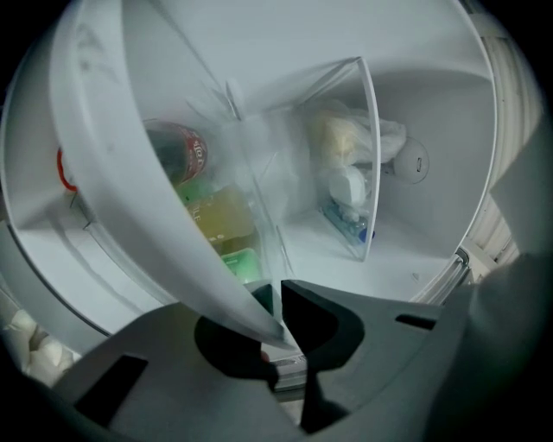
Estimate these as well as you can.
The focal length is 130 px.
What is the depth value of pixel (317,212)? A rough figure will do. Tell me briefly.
It's about 511 mm away.
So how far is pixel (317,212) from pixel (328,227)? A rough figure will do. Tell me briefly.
My estimate is 99 mm.
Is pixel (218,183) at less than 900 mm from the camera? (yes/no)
Yes
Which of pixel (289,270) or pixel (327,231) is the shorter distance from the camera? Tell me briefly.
Pixel (289,270), it seems.
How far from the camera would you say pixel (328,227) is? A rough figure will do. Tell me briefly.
It's 430 mm away.
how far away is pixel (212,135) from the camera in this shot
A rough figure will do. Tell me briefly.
313 mm or so.
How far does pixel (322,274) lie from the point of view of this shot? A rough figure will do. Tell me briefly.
About 304 mm from the camera.
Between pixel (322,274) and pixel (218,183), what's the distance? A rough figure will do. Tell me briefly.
It's about 406 mm.
